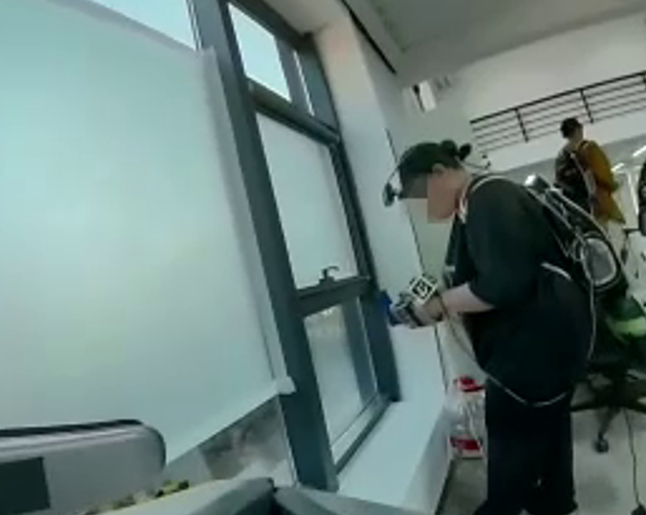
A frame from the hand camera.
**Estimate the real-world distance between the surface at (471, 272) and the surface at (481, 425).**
As the crow flies, the surface at (471, 272) to the surface at (481, 425) is 0.88 m.

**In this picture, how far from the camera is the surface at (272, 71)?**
From the lens, the surface at (272, 71) is about 1.93 m away.

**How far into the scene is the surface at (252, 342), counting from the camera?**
The surface at (252, 342) has a depth from the camera of 1.16 m.

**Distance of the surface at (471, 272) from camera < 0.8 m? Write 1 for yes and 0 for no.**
0

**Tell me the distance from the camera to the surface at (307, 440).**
The distance from the camera to the surface at (307, 440) is 1.16 m.

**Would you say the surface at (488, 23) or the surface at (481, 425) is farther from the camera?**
Out of the surface at (488, 23) and the surface at (481, 425), the one further from the camera is the surface at (488, 23).

